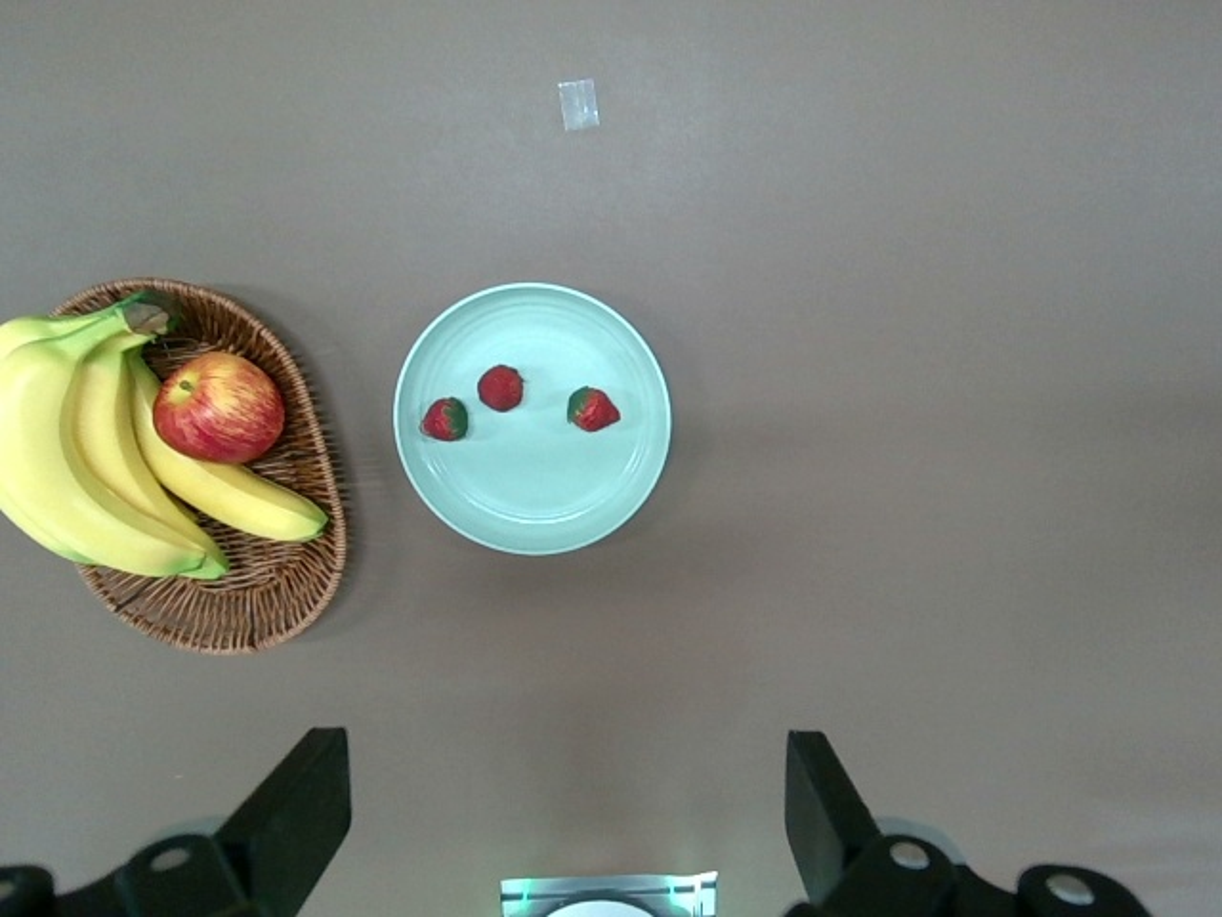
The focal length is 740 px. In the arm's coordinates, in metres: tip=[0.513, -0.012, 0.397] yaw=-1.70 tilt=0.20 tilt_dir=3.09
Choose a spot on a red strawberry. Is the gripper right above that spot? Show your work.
Red strawberry: pixel (592, 409)
Spot straight below the gripper: (593, 406)
Offset right in the image ≈ -0.001 m
Offset up in the image ≈ -0.002 m
Image right, in the arm's axes = (cos(yaw), sin(yaw)) = (cos(-1.70), sin(-1.70)) = (-0.129, -0.992)
Image up, in the arm's axes = (-sin(yaw), cos(yaw)) = (0.992, -0.129)
Move = offset right * image right + offset up * image up = -0.001 * (-0.129, -0.992) + (-0.002) * (0.992, -0.129) = (-0.002, 0.001) m
Goal = tip + move = (0.513, -0.012) + (-0.002, 0.001) = (0.511, -0.011) m
Length of the move = sqrt((-0.002)^2 + 0.001^2) = 0.002 m
Lined up (within 0.02 m)? 0.002 < 0.02, so yes
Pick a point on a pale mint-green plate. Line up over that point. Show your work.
Pale mint-green plate: pixel (531, 486)
Spot straight below the gripper: (593, 406)
Offset right in the image ≈ -0.049 m
Offset up in the image ≈ -0.067 m
Image right, in the arm's axes = (cos(yaw), sin(yaw)) = (cos(-1.70), sin(-1.70)) = (-0.129, -0.992)
Image up, in the arm's axes = (-sin(yaw), cos(yaw)) = (0.992, -0.129)
Move = offset right * image right + offset up * image up = -0.049 * (-0.129, -0.992) + (-0.067) * (0.992, -0.129) = (-0.060, 0.057) m
Goal = tip + move = (0.513, -0.012) + (-0.060, 0.057) = (0.453, 0.045) m
Length of the move = sqrt((-0.060)^2 + 0.057^2) = 0.083 m
Lined up before the move (within 0.02 m)? 0.083 >= 0.02, so no
